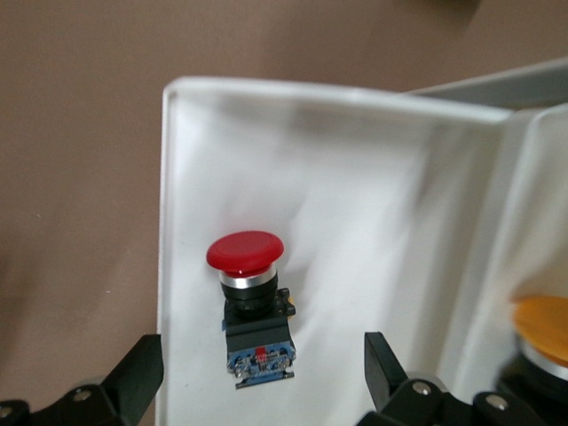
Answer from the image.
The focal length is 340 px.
- If the hand keeps moving straight where it points, how far until the fingertips are level with the orange knob at pixel (543,323)?
- around 7.0 centimetres
- For alignment with the red button at pixel (247,267), what lateral step should the arm take?
- left by 0.8 centimetres
- Along the hand's up/down axis, how far is the red button at pixel (247,267) from the gripper's pointing line?
- up by 3.4 centimetres
- Where does the orange knob at pixel (543,323) sit laterally compared with the fingertips?
- right by 19.2 centimetres
